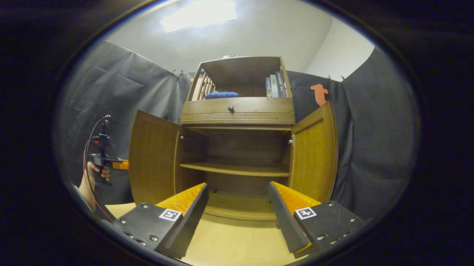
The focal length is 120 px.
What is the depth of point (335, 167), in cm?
15.8
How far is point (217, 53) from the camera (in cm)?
185.6
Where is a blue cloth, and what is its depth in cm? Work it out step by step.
Location: (214, 95)
Edges: (204, 96), (238, 93)
Size in pixels = sqrt((238 - 204)^2 + (96 - 93)^2) = 34 px
True size ≈ 17.4 cm
Distance from the camera = focal length * true size / size in pixels = 120 * 17.4 / 34 = 61.4 cm
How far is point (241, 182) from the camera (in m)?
0.79
